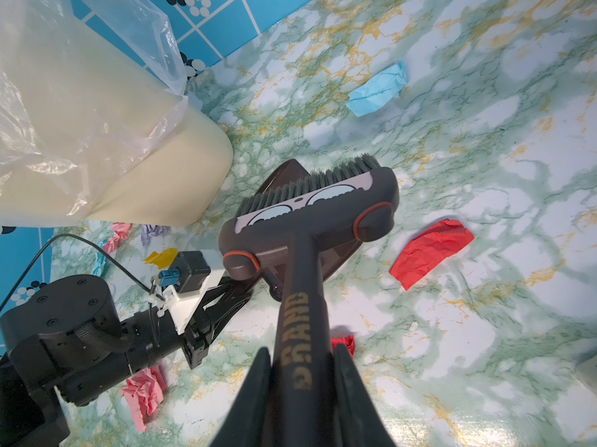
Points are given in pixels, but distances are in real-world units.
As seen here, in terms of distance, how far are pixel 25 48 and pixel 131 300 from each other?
44.7cm

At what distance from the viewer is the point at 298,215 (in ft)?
0.541

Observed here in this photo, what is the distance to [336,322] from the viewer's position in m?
0.321

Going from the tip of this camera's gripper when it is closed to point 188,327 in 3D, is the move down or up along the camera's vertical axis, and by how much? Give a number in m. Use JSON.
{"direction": "down", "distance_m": 0.066}

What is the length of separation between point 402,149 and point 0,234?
99.9 centimetres

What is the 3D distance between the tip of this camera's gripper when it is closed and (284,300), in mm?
23

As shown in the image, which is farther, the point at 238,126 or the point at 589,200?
the point at 238,126

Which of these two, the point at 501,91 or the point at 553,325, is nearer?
the point at 553,325

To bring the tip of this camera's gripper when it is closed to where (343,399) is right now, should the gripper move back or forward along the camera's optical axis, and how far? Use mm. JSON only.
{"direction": "back", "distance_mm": 27}

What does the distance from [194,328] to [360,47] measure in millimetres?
415

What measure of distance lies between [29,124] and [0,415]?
21.9 cm

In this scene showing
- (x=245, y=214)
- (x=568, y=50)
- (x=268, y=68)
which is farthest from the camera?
(x=268, y=68)

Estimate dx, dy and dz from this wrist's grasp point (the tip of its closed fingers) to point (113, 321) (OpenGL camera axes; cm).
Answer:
(-17.2, -3.8, -14.1)

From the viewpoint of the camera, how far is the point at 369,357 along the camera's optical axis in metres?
0.299

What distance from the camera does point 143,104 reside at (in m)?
0.265

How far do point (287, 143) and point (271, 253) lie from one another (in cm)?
25.9

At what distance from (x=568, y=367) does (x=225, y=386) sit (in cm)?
39.8

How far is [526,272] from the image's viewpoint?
0.246 meters

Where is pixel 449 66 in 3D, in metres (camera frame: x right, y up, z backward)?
(0.181, 0.179, -0.299)

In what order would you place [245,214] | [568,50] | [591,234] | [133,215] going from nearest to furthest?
[245,214]
[591,234]
[568,50]
[133,215]

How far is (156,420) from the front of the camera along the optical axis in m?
0.437

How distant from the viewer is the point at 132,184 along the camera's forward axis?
1.013ft

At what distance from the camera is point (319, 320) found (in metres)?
0.100

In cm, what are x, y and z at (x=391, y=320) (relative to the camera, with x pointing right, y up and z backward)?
(10.8, -10.5, -29.3)

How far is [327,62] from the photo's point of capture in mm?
374

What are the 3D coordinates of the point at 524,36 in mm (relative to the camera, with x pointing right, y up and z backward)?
(248, 194, -269)

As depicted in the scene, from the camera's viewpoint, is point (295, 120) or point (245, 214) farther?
point (295, 120)
